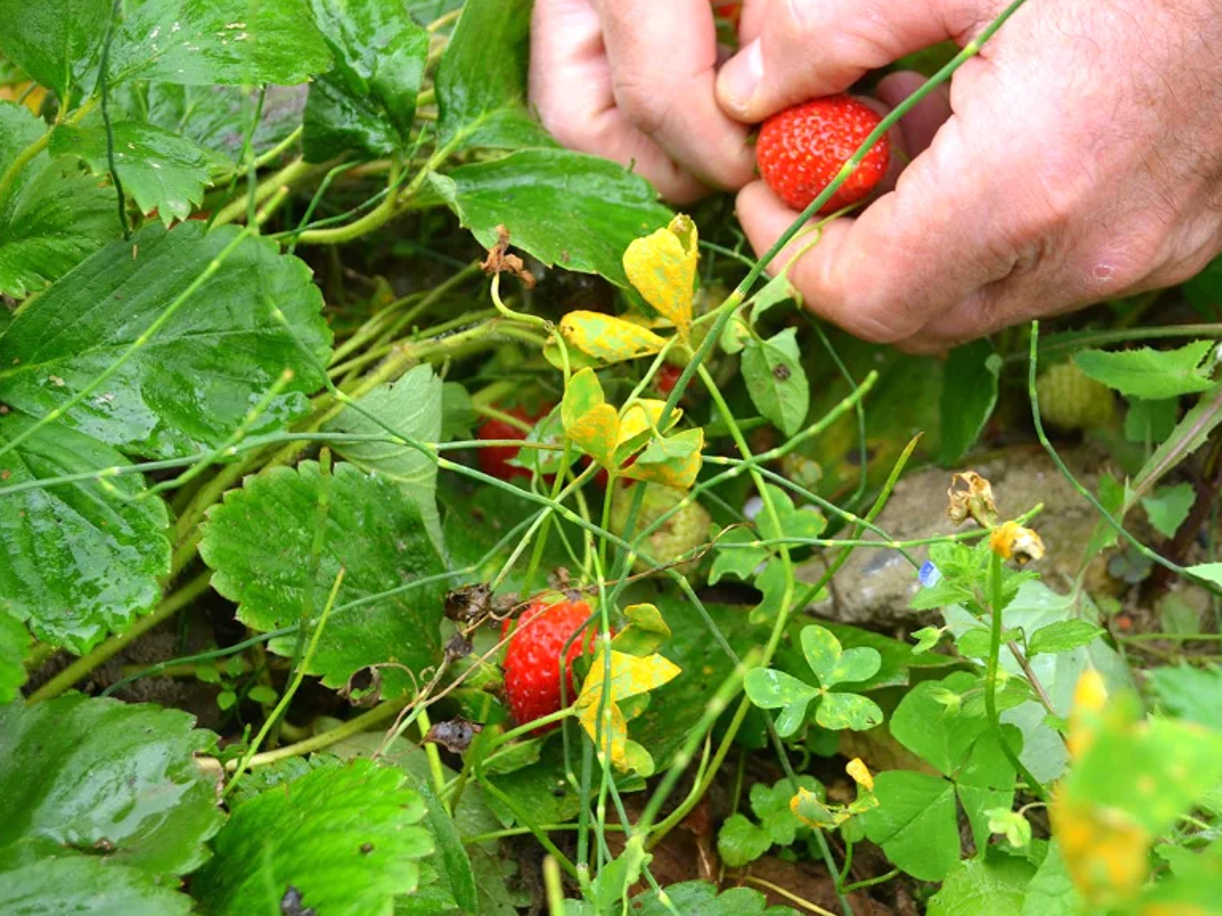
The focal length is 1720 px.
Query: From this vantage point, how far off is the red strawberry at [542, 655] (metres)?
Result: About 0.370 metres.
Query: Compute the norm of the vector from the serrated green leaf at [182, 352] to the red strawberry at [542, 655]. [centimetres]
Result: About 10.2 centimetres.
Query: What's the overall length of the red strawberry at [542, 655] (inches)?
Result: About 1.1 inches.
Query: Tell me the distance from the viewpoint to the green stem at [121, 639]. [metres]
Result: About 0.382 metres.
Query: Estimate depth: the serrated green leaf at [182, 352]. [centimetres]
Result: About 37.2 centimetres.
